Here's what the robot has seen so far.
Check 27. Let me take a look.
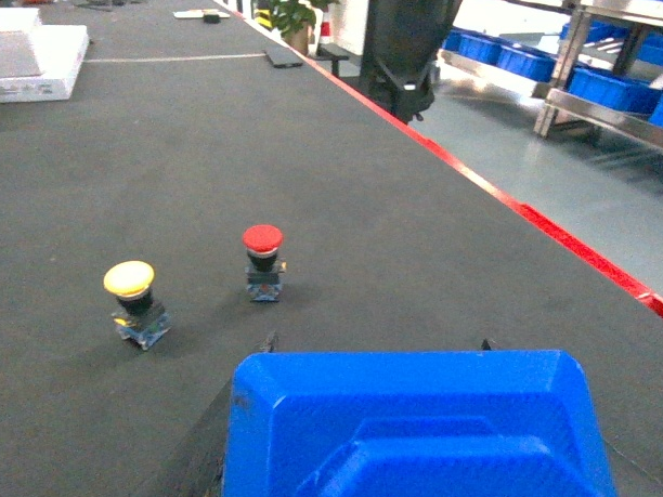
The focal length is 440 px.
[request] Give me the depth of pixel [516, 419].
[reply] Pixel [516, 419] sits 6.5 centimetres from the camera.
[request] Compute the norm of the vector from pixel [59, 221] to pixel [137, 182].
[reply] Measured in 3D, the distance from pixel [59, 221] to pixel [137, 182] is 13.2 centimetres.
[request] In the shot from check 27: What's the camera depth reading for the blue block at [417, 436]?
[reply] As far as I can tell, the blue block at [417, 436] is 6.4 centimetres from the camera.
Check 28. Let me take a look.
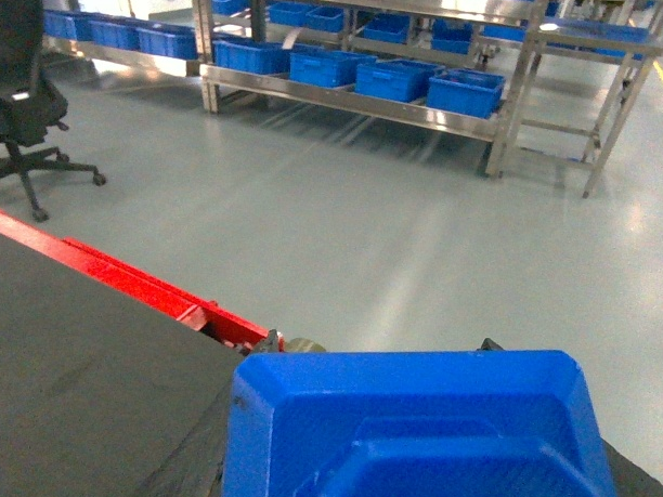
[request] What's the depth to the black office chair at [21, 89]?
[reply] The scene depth at the black office chair at [21, 89] is 181.8 centimetres.
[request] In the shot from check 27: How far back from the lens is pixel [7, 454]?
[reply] The distance between the lens and pixel [7, 454] is 32.4 centimetres.
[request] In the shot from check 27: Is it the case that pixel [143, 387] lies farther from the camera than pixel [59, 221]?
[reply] no
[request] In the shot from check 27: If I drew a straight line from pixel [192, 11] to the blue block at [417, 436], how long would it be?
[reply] The real-world distance between pixel [192, 11] and the blue block at [417, 436] is approximately 210.8 centimetres.
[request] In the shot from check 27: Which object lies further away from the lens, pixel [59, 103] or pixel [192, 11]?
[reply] Looking at pixel [59, 103] and pixel [192, 11], the one further back is pixel [192, 11].
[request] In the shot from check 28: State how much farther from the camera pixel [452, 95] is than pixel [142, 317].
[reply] Relative to the camera, pixel [452, 95] is deeper than pixel [142, 317] by 191.1 centimetres.
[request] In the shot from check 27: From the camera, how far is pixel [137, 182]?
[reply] Pixel [137, 182] lies at roughly 67.7 centimetres from the camera.
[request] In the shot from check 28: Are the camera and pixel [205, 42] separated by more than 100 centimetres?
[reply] yes
